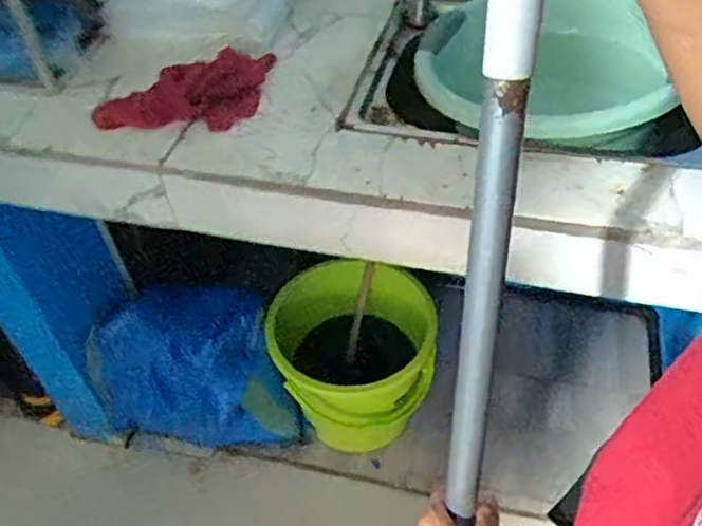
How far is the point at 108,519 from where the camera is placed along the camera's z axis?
1.699 metres

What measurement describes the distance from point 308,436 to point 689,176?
99.9cm

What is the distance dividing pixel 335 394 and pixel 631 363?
0.744 meters

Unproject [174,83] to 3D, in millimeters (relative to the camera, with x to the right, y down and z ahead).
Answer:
(-224, -228, 851)

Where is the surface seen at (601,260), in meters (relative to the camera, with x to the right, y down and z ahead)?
(0.263, -0.003, 0.703)

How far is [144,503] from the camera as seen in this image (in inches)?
68.25

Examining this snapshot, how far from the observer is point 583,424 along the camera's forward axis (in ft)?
4.979

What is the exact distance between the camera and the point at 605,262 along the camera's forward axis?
0.705m

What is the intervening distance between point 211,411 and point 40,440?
18.95 inches

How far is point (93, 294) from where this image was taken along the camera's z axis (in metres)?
1.203

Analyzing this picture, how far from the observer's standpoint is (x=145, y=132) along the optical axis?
0.859 metres

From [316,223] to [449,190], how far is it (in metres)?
0.157

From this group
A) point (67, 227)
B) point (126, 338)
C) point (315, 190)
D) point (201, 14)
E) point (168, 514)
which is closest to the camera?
point (315, 190)

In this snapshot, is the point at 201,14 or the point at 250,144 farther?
the point at 201,14

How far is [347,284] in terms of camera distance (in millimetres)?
1427

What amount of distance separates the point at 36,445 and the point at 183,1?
3.624ft

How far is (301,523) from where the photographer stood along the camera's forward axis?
1916 millimetres

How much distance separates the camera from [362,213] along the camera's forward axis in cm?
76.4

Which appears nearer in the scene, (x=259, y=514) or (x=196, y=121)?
(x=196, y=121)

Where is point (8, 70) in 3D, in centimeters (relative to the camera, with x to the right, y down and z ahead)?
(-47.7, -26.9, 93.3)

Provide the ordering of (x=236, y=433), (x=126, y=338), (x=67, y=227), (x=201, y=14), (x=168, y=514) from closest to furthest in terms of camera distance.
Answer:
(x=201, y=14) → (x=67, y=227) → (x=126, y=338) → (x=236, y=433) → (x=168, y=514)

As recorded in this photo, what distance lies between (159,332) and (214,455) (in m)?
0.322
